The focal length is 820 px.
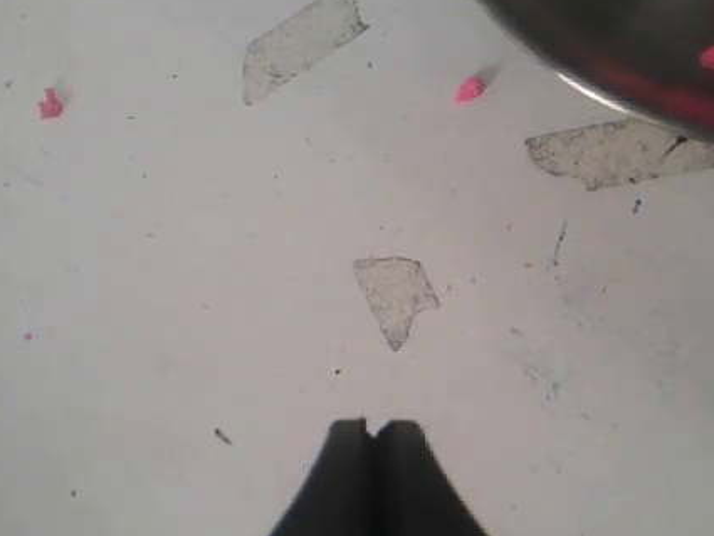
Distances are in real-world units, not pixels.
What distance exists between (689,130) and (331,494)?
0.178m

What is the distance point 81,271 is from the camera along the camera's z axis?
0.296 metres

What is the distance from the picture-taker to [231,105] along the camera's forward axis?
29.3 centimetres

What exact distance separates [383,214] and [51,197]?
0.125 meters

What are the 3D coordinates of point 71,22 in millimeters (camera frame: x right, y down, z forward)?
(-108, -93, 316)

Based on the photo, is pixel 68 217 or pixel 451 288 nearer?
pixel 451 288

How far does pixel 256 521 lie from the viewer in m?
0.265

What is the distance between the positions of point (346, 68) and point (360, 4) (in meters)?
0.023

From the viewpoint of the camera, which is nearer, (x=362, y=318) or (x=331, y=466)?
(x=331, y=466)

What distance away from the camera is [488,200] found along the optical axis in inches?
10.38

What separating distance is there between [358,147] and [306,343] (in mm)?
68

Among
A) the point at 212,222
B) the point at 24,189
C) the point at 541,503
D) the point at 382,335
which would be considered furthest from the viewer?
the point at 24,189

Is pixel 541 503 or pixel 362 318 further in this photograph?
pixel 362 318

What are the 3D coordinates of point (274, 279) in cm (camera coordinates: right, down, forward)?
(-2.8, 0.4, 27.7)

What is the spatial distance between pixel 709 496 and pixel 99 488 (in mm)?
191

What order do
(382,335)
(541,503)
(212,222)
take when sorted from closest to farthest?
(541,503) → (382,335) → (212,222)

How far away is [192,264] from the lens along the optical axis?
28.6cm

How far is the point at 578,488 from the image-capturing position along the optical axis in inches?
9.53

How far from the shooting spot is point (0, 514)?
0.287 m

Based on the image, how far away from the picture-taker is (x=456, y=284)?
26.2 cm

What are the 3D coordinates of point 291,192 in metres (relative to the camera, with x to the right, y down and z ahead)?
(-0.022, -0.026, 0.281)

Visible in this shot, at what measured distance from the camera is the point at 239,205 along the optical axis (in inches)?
11.23

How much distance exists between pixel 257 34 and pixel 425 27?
61mm
